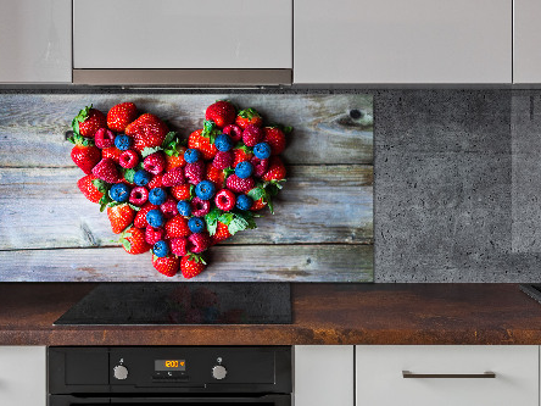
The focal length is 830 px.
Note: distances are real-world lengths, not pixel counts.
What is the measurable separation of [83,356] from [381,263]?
0.91 meters

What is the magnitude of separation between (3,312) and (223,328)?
20.9 inches

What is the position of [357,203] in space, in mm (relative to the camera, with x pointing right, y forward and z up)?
(237, 2240, 0)

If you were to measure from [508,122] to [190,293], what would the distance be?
96 centimetres

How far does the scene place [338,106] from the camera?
2.23 metres

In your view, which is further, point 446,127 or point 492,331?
point 446,127

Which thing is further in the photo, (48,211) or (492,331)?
(48,211)

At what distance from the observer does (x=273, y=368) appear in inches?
65.1

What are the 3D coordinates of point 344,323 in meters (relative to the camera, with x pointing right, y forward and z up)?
(0.15, 1.69, -0.25)

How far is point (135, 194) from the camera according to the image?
2212mm

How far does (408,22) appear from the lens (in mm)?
1887

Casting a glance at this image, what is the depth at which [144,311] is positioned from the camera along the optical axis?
1.82 metres

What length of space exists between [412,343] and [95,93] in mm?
1129

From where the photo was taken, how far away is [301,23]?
1.90 meters

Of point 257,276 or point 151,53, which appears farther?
point 257,276

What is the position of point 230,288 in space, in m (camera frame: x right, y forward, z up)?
(-0.10, 2.16, -0.22)

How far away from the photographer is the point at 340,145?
2.23 m

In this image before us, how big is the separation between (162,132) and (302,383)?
0.84 meters

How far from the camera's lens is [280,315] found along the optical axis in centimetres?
177

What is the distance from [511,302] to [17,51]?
1281 millimetres

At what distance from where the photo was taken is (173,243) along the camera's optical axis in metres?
2.22
